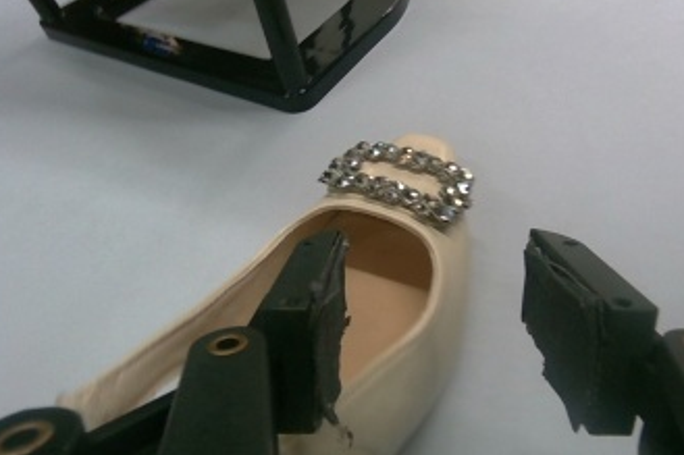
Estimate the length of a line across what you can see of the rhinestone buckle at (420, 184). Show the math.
Physical span: about 5.7 cm
Opposite edges: (339, 157), (471, 202)
Span in pixels = sqrt((471 - 339)^2 + (202 - 157)^2) = 139 px
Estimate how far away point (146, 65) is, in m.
0.319
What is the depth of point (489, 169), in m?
0.234
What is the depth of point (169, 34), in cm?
35.4
